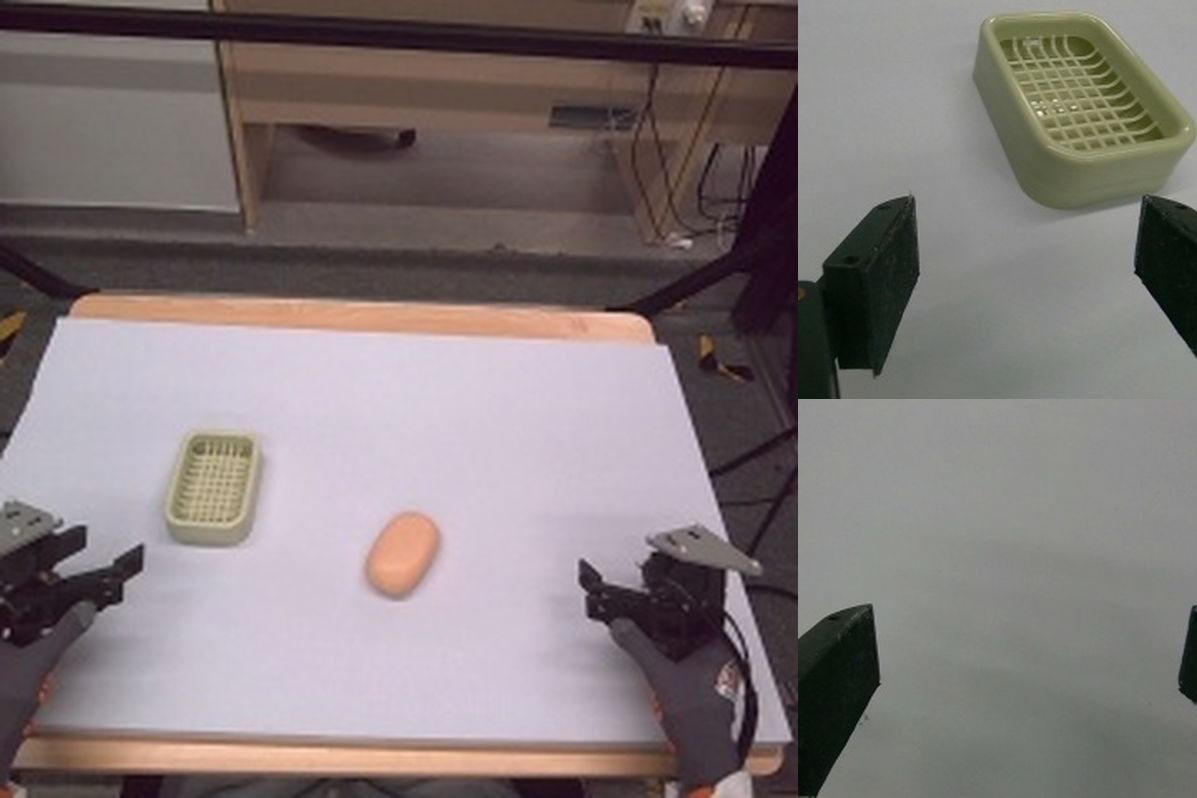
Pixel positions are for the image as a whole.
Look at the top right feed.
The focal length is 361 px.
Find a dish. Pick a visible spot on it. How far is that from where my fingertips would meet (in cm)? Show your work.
Where the fingertips would meet: pixel (1023, 220), depth ≈ 11.2 cm
Dish: pixel (1084, 106), depth ≈ 20.4 cm
Ahead = object depth − fingertip depth = 20.4 − 11.2 = 9.2 cm
Right of the fingertips ≈ 4.3 cm
Down from the fingertips ≈ -5.9 cm
Distance = √(ahead² + right² + down²) = √(9.2² + 4.3² + (-5.9)²) = 11.7 cm
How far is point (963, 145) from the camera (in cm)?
19.2
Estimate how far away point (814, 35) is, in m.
0.235
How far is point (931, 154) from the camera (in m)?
0.186
